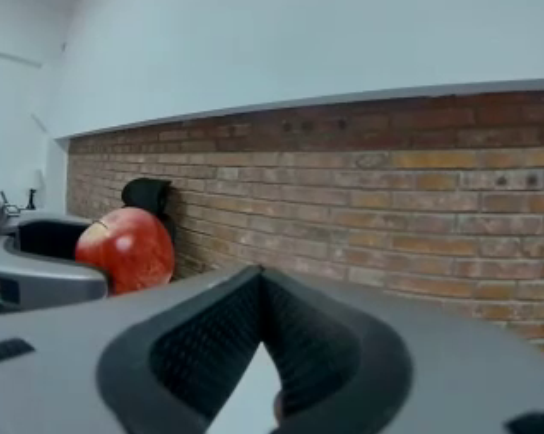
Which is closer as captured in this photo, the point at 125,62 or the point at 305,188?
the point at 305,188

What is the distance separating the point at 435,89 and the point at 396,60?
4.72 inches

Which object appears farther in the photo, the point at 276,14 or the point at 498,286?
the point at 276,14

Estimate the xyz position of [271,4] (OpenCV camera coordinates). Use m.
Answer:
(-0.004, -0.660, 0.631)

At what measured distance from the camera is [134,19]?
40.71 inches

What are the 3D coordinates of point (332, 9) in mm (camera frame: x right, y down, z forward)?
(171, -556, 543)

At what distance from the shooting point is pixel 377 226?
726 millimetres

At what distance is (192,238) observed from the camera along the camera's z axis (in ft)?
3.687

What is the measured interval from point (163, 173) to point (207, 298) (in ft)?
4.046

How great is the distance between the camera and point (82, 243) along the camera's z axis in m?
0.191

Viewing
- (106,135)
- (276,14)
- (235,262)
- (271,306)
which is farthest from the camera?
(106,135)

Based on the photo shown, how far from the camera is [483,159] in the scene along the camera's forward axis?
21.63 inches

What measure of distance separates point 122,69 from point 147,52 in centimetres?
25.4

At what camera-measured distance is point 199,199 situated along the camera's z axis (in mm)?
1076

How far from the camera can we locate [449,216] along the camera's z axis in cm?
62.1

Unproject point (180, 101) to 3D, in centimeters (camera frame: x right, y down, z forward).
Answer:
(-35.6, -42.6, 88.4)

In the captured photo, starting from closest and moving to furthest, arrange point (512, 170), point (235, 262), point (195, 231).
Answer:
point (512, 170) < point (235, 262) < point (195, 231)

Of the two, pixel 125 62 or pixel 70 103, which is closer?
pixel 125 62

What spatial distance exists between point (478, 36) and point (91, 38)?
7.283ft

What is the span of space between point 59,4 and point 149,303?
3.173 m

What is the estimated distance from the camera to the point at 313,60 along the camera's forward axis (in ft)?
1.973

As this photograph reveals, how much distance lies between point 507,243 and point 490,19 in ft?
1.824

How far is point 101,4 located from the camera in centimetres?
127.5
